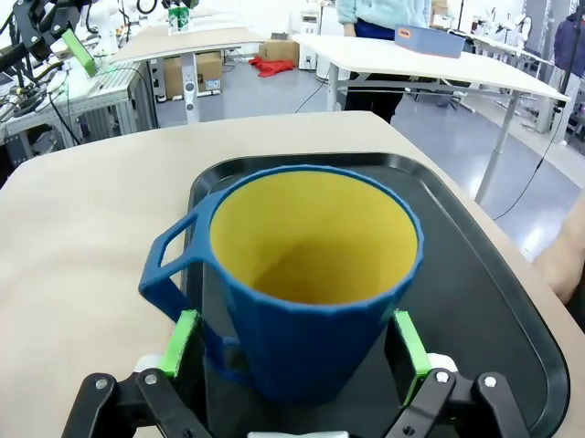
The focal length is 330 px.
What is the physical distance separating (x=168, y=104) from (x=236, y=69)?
1.401m

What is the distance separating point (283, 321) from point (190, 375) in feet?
0.153

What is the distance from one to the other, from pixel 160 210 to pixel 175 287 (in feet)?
0.657

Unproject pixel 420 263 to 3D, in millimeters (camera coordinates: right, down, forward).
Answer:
(41, 12, 103)

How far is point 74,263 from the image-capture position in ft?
0.822

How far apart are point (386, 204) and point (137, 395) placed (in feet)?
0.385

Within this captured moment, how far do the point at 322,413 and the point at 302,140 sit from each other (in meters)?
0.340

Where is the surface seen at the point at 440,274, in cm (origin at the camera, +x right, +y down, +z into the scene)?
(12.2, 3.9, 25.5)

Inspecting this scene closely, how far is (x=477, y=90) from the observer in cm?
123.4

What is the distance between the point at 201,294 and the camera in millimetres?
232

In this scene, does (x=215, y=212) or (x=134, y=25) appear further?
(x=134, y=25)

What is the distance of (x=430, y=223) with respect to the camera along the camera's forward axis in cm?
30.4

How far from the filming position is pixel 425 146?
2.436 meters

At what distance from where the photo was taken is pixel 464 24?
3.271m

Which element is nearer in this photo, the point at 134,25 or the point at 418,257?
the point at 418,257

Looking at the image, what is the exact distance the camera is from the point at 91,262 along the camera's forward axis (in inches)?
9.98

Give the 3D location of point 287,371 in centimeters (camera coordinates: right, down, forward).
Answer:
(-0.2, 5.8, 12.4)

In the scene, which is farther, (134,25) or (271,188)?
(134,25)

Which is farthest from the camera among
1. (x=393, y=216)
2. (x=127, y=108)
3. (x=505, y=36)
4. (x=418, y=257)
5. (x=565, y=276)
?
(x=505, y=36)

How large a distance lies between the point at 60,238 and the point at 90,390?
0.259 m

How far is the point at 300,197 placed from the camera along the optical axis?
14.6 cm

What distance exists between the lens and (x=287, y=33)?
3975mm

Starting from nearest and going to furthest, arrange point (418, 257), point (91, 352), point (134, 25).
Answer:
point (418, 257)
point (91, 352)
point (134, 25)
